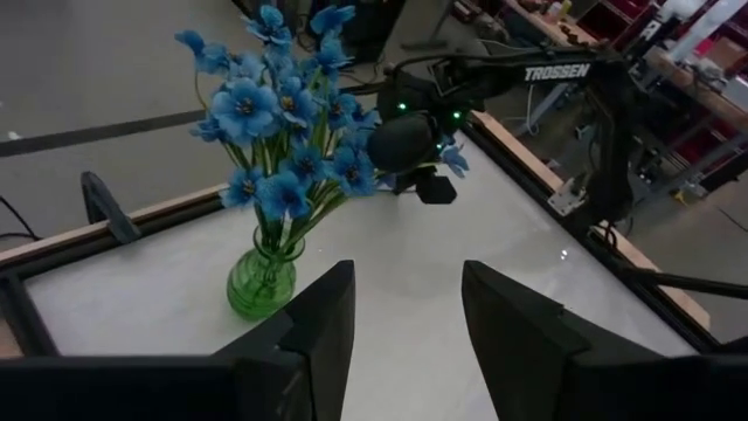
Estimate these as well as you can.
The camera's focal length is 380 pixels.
how far is the blue flowers at column 281, row 129 off the gripper line vertically in the hand cam
In inches, please. Round it. Answer in JSON. Count up as positive.
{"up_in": 1}
how far till the fingertips are even with the blue flowers at column 281, row 129
In inches, please. Round it. Answer in JSON.
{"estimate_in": 6}
Which way should I jog the tool to line it up with the blue flowers at column 281, row 129, left or right? Answer in JSON.
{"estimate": "left"}
